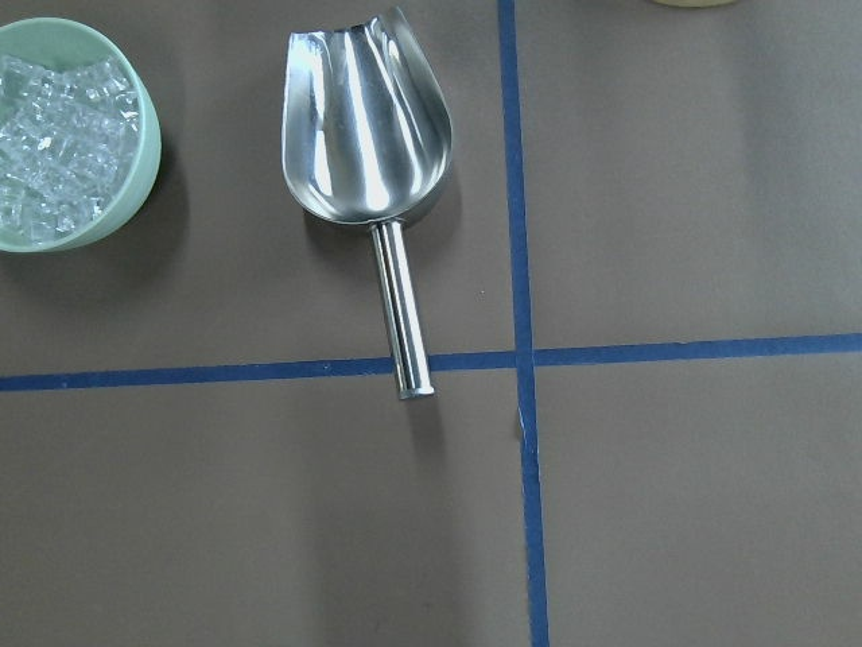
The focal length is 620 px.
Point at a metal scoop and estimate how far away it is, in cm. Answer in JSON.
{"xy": [367, 134], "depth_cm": 35.7}
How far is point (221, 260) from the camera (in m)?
0.387
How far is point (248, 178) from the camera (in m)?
0.389
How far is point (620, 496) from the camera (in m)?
0.350
